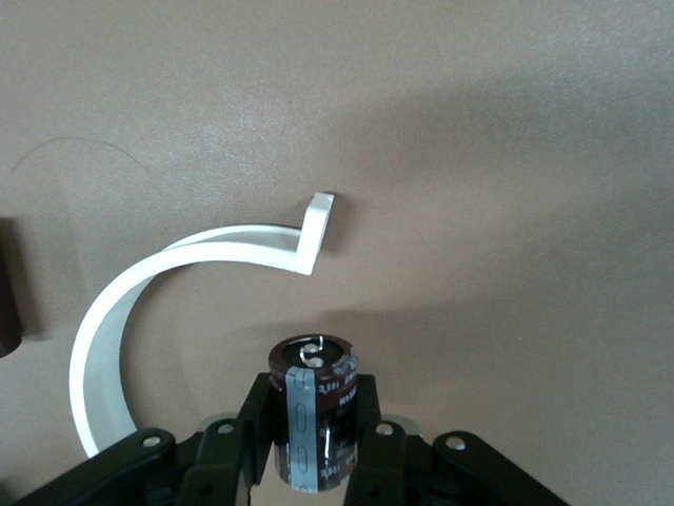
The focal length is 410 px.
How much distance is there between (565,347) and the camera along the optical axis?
173 mm

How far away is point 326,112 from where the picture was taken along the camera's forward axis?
15.7 centimetres

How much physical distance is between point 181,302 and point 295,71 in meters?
0.111

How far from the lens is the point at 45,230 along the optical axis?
7.21 inches

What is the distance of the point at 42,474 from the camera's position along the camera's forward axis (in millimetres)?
223

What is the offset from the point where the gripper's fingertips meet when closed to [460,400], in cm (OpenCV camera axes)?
(6.5, 0.2, 2.0)

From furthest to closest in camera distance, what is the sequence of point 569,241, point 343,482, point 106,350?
1. point 106,350
2. point 569,241
3. point 343,482

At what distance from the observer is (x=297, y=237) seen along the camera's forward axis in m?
0.162

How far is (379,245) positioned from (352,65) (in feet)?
0.228

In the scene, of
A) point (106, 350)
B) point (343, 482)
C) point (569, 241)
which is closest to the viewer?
point (343, 482)

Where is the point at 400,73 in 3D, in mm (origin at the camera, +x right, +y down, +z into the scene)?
(22, -68, 151)

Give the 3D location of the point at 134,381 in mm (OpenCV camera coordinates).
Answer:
(-102, 61, 200)

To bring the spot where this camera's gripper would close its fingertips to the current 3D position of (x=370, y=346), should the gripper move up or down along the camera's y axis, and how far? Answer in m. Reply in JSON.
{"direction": "up", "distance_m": 0.023}

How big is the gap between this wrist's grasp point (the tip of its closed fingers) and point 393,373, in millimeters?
41

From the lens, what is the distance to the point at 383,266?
17.1 cm

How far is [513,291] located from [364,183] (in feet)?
0.248

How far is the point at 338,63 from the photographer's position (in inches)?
6.00

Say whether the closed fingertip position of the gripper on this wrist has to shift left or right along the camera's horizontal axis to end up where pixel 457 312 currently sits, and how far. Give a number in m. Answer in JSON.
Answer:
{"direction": "right", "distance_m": 0.060}

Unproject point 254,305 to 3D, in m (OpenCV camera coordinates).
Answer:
(-0.038, 0.021, 0.182)

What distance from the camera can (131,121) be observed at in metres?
0.166

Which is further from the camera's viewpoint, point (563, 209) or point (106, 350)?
point (106, 350)

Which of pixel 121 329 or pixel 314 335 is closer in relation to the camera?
pixel 314 335

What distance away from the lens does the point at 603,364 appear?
0.567ft

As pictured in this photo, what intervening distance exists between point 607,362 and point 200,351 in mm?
180

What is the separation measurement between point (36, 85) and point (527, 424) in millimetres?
256
